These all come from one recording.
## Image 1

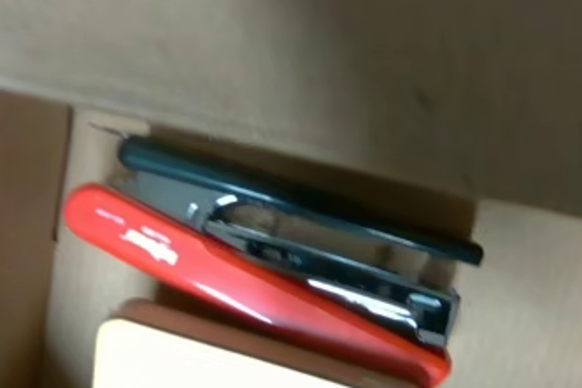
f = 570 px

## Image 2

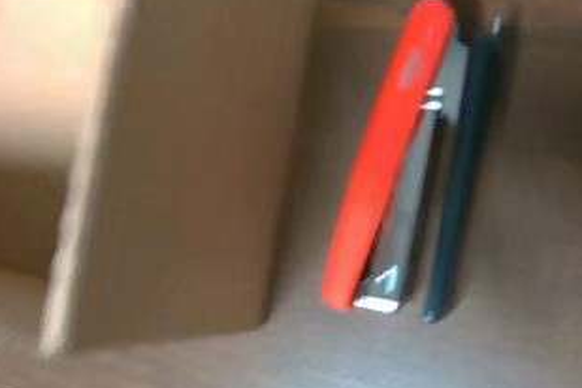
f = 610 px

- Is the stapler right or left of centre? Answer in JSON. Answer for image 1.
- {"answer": "left"}
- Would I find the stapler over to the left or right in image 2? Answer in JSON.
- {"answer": "right"}
